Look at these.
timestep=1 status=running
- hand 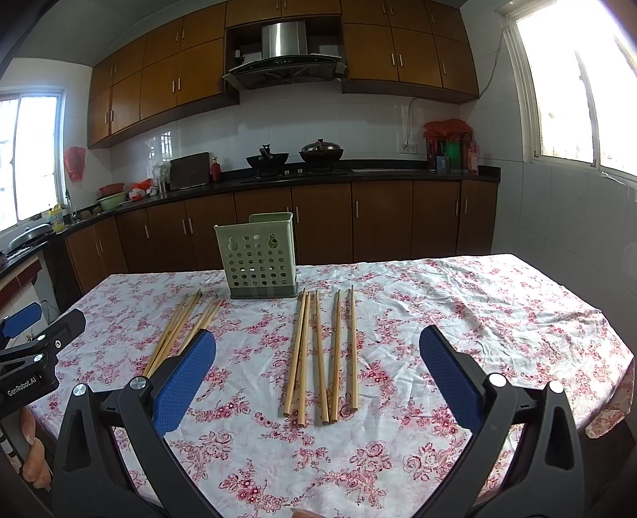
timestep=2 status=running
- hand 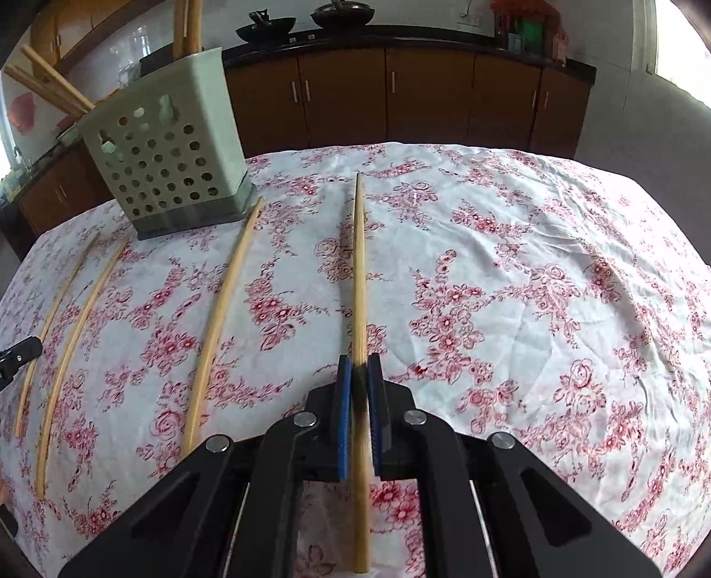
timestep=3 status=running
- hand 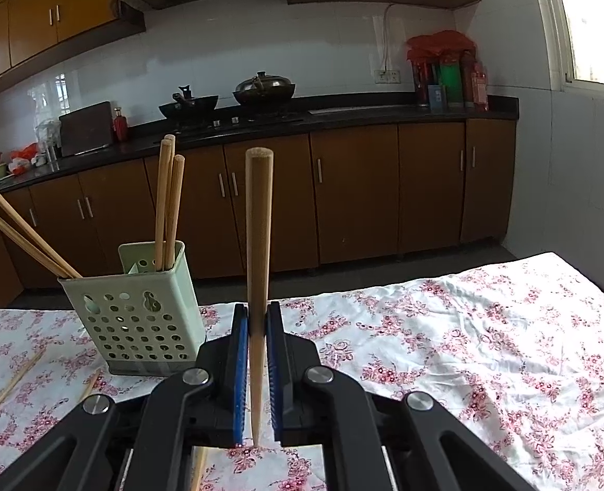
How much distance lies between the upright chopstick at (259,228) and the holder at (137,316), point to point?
244 millimeters
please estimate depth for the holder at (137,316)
278 millimeters
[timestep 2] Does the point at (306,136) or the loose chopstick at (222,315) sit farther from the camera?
The point at (306,136)
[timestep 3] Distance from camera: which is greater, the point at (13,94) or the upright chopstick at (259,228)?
The point at (13,94)
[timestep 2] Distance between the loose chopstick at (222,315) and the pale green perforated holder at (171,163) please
129 millimeters
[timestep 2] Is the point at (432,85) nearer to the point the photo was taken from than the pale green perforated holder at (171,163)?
No
